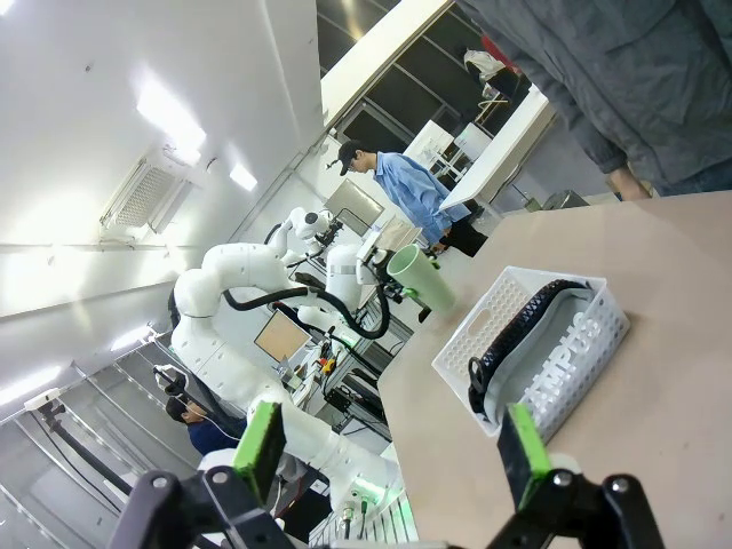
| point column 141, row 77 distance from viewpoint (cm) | 179 |
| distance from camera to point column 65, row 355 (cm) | 286 |
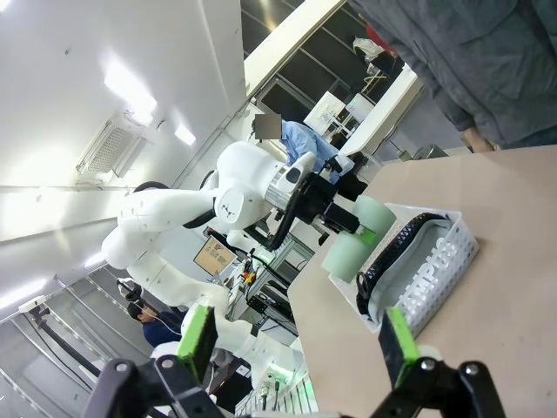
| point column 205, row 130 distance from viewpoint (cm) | 497 |
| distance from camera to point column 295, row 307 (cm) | 94 |
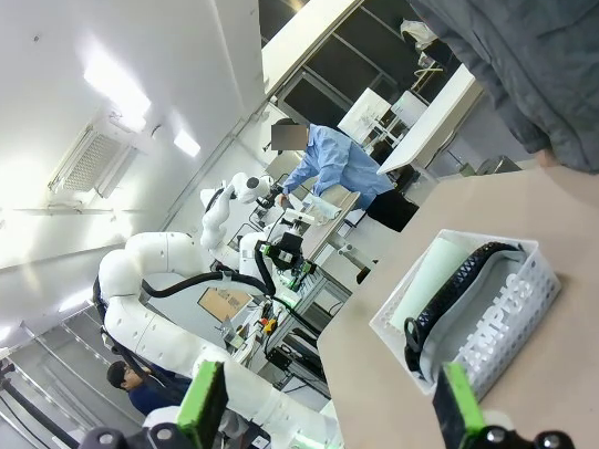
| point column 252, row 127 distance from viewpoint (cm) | 548 |
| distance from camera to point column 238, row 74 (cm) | 423 |
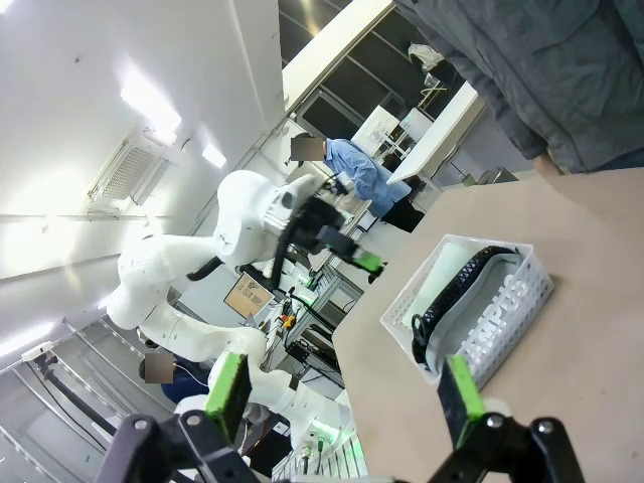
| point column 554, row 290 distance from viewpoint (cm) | 41 |
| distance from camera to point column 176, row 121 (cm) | 286 |
